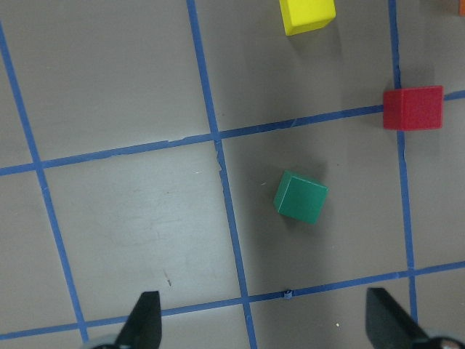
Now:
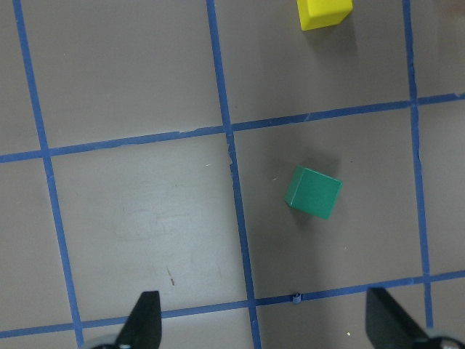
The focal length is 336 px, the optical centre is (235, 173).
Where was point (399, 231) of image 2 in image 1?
[384, 229]
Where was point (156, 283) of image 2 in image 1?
[154, 284]
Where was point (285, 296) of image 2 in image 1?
[276, 292]
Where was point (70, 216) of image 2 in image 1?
[67, 225]
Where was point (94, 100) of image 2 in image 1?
[82, 113]
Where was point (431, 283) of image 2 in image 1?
[416, 276]
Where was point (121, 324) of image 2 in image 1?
[122, 323]
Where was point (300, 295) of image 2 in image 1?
[291, 291]
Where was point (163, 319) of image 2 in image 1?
[163, 317]
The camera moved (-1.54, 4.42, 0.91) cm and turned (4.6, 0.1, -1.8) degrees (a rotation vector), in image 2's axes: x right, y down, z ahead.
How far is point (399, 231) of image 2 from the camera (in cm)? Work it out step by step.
Match in image 1: (384, 229)
Lens distortion: small
Corrected for the turn = (384, 229) rotated by (-4.6, -0.1, 1.8) degrees = (384, 262)
Disparity in y = 262 - 231 = 31 px
Pixels from centre = 262 - 173 = 89 px
Depth = (focal length * move down - pixels from centre * move ahead) / disparity = (336 * 4.42 - 89 * 0.91) / 31 = (1485.12 - 80.99) / 31 = 1404.13 / 31 = 45.3 cm
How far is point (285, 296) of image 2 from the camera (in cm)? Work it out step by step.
Match in image 1: (276, 292)
Lens distortion: small
Corrected for the turn = (276, 292) rotated by (-4.6, -0.1, 1.8) degrees = (272, 325)
Disparity in y = 325 - 296 = 29 px
Pixels from centre = 325 - 173 = 152 px
Depth = (focal length * move down - pixels from centre * move ahead) / disparity = (336 * 4.42 - 152 * 0.91) / 29 = (1485.12 - 138.32) / 29 = 1346.8 / 29 = 46.4 cm
